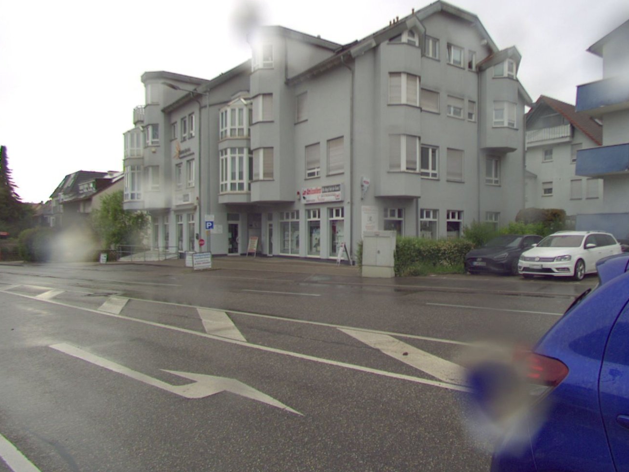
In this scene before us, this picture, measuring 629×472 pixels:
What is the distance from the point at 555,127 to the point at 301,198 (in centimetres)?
2371

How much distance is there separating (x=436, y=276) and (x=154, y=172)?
2489cm

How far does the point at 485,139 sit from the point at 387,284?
14.4 metres

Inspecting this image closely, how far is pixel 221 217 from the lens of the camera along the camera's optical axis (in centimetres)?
2950

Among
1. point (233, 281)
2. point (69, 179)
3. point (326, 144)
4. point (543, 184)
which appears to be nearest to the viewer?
point (233, 281)

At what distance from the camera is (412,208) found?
2386 centimetres

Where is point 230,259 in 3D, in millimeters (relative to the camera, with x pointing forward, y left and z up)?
(29341, 4974, -1340)

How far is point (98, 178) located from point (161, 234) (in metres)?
46.4

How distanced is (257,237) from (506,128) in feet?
52.9

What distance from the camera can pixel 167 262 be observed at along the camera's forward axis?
31.5 meters

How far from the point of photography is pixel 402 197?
22.6 m

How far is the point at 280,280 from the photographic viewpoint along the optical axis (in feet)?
56.7

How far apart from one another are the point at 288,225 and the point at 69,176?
195 ft

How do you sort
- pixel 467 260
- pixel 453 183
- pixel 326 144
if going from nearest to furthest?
1. pixel 467 260
2. pixel 326 144
3. pixel 453 183

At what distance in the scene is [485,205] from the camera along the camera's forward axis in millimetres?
27152

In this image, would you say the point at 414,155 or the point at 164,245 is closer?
the point at 414,155

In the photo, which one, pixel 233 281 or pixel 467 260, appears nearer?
pixel 467 260

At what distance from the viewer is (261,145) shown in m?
25.9

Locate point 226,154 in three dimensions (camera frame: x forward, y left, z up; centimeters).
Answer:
(2956, 522, 476)

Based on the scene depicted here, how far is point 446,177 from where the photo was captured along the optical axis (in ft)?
82.9

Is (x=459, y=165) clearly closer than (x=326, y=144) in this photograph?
No

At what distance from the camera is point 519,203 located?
29.0m

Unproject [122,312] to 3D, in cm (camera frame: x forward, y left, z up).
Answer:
(1031, 394, -154)
